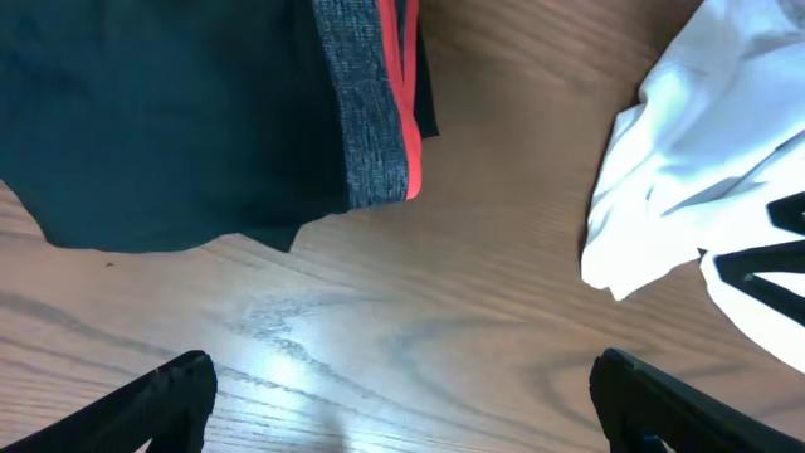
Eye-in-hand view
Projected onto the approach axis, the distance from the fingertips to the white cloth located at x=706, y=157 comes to 217mm.
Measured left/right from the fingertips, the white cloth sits 221mm right.
